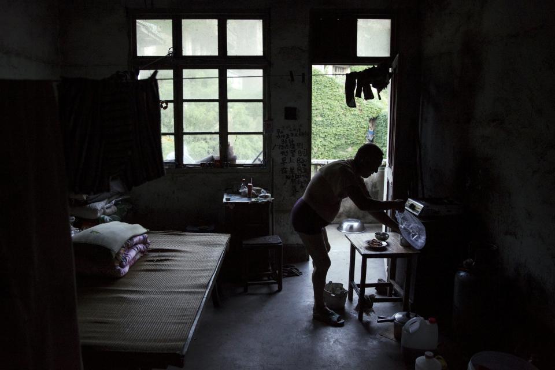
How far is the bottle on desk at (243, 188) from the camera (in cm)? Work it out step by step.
Edges: (244, 178), (243, 196)
True size ~ 23.3 cm
Size in the image = sqrt((244 - 243)**2 + (196 - 178)**2) = 18 px
Focal length ~ 410 px
Depth = focal length * true size / size in the image = 410 * 23.3 / 18 = 530.7 cm
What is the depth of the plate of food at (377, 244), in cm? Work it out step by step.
Edges: (365, 241), (386, 247)
True size ~ 21.1 cm
Size in the image = sqrt((386 - 365)**2 + (247 - 241)**2) = 22 px
Depth = focal length * true size / size in the image = 410 * 21.1 / 22 = 393.2 cm
